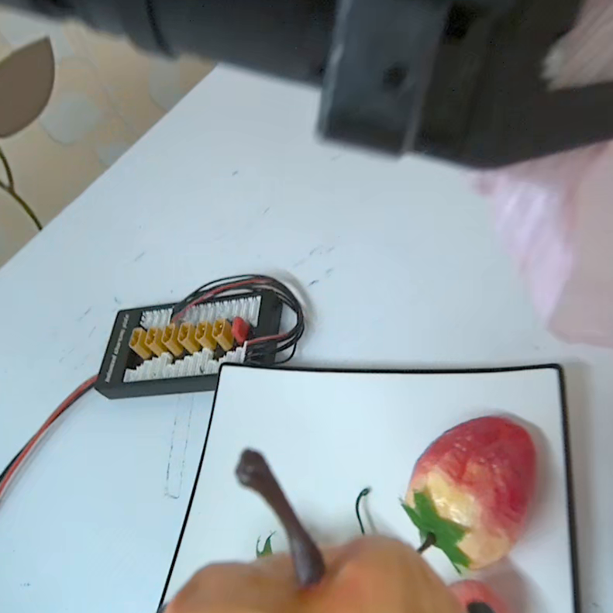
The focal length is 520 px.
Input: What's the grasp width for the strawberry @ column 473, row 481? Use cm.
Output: approx. 5.4 centimetres
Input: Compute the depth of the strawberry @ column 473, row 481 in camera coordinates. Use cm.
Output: approx. 24.1 centimetres
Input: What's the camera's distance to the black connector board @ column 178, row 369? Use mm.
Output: approx. 374 millimetres
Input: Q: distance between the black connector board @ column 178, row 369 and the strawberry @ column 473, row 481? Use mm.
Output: approx. 221 millimetres
